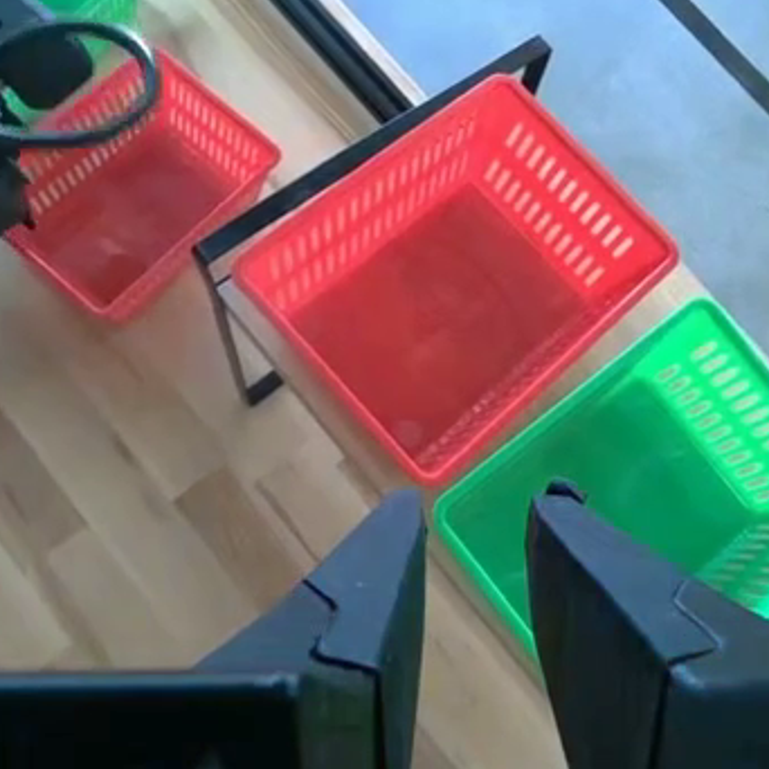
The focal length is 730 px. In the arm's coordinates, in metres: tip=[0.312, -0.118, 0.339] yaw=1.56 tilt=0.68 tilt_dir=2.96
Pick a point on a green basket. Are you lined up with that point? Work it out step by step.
Green basket: at (668, 495)
Where the gripper would land if lowered vertically: (345, 600)
Offset right in the picture ≈ 0.141 m
Offset up in the picture ≈ 0.044 m
Picture right, in the arm's axes = (cos(yaw), sin(yaw)) = (cos(1.56), sin(1.56)) = (0.011, 1.000)
Picture up, in the arm's axes = (-sin(yaw), cos(yaw)) = (-1.000, 0.011)
Move = offset right * picture right + offset up * picture up = 0.141 * (0.011, 1.000) + 0.044 * (-1.000, 0.011) = (-0.042, 0.141) m
New position = tip + move = (0.312, -0.118) + (-0.042, 0.141) = (0.270, 0.023) m
Length of the move = sqrt((-0.042)^2 + 0.141^2) = 0.147 m
Lined up (within 0.02 m)? 0.147 >= 0.02, so no
